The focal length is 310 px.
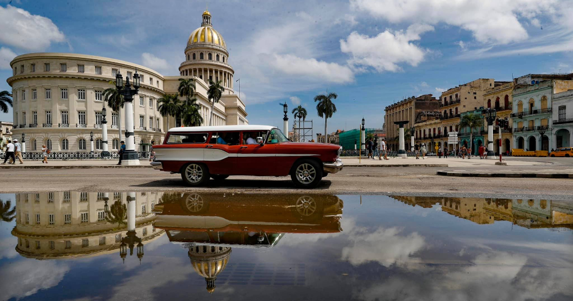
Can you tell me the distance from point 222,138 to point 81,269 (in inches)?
235

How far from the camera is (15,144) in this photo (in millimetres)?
23250

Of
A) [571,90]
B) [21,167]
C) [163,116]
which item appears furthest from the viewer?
[163,116]

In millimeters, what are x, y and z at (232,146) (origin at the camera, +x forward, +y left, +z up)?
(8430, 1463, 110)

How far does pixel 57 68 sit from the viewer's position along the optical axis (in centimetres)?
5497

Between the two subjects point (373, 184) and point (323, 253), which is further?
point (373, 184)

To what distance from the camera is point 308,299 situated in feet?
7.29

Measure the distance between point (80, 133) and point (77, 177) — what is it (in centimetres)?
5247

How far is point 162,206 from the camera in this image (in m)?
5.73

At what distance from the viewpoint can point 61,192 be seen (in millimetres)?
7414

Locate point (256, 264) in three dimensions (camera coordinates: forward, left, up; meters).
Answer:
(2.82, 0.27, -1.03)

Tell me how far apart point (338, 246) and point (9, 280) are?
2.94m

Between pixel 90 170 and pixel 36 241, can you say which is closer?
pixel 36 241

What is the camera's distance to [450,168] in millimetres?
15945

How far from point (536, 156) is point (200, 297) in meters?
55.7

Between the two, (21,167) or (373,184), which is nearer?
(373,184)

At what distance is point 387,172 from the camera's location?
46.8ft

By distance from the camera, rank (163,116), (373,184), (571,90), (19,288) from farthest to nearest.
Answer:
(163,116) > (571,90) > (373,184) > (19,288)

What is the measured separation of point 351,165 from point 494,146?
174ft

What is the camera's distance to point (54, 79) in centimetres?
5484

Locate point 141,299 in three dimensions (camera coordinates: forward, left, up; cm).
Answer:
(225, 105, -107)

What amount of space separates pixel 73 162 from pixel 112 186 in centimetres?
2414

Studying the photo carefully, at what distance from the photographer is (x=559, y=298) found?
2193 mm
